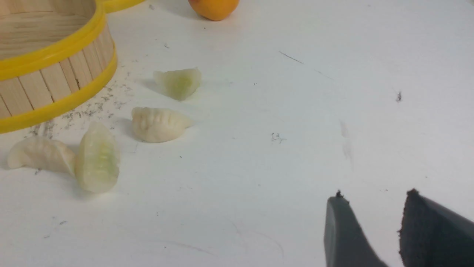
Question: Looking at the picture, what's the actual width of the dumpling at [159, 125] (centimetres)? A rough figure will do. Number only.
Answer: 3

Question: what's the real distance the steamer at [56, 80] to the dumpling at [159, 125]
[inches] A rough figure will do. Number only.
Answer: 4

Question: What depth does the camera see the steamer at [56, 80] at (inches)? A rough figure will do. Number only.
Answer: 13

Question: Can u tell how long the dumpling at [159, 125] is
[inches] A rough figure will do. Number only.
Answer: 2

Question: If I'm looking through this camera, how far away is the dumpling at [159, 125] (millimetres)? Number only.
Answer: 304

